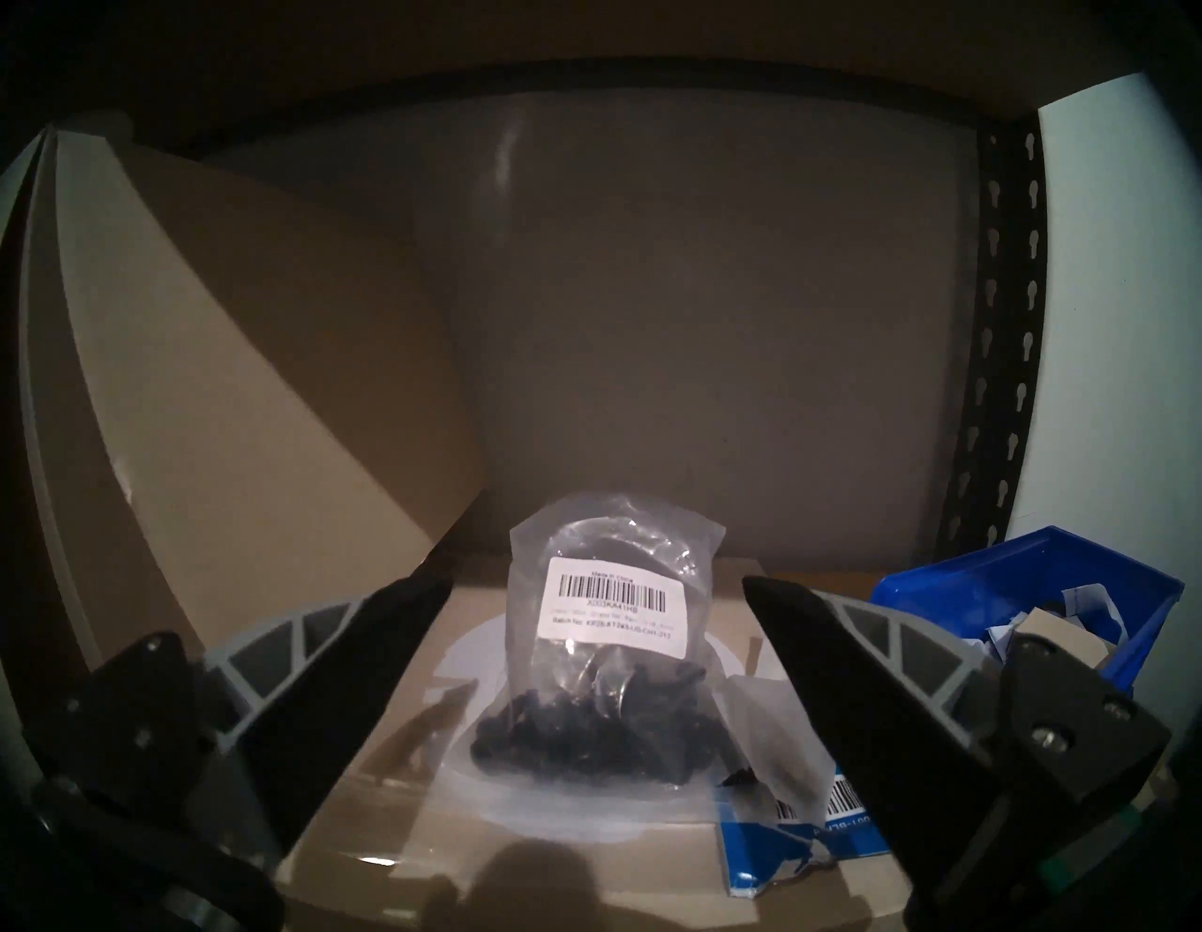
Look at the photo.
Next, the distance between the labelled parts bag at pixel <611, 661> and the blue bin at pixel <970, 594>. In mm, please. 215
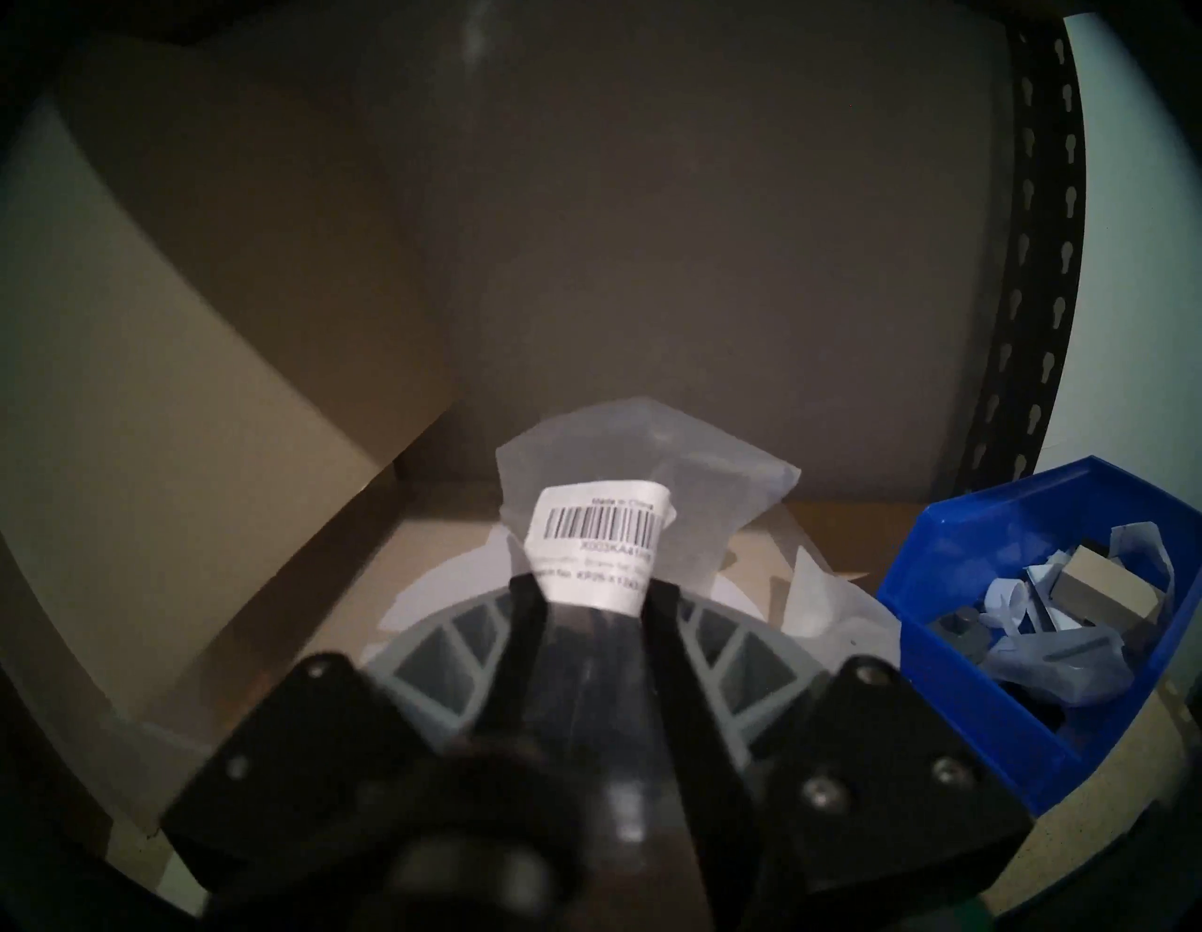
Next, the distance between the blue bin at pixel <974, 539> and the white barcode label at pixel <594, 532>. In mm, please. 173
